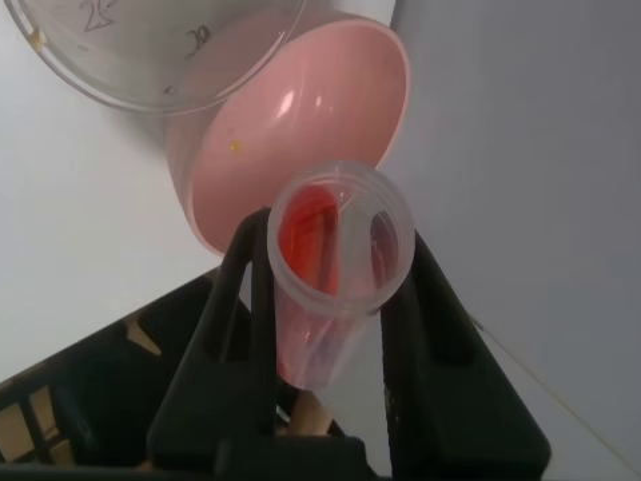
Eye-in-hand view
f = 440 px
distance camera point <266, 79>
Tell me briefly.
The depth of point <266, 79> is 26.5 cm.
What's the depth to point <126, 277>? Tell me briefly.
The distance from the camera to point <126, 277> is 31.6 cm.
Find the depth of point <498, 211>. Answer in a sentence.
The estimated depth of point <498, 211> from the camera is 32.8 cm.
What's the distance to point <422, 227> from the camera position? Answer in a sentence.
The estimated depth of point <422, 227> from the camera is 40.1 cm.
Tell me: point <172, 344> or point <258, 86>, which is nearer the camera? Answer in a sentence.
In this photo, of point <172, 344> and point <258, 86>, the one closer to the camera is point <258, 86>.
How much distance separates the camera from point <16, 349>? Tell me briefly.
Point <16, 349> appears at a camera distance of 28.9 cm.
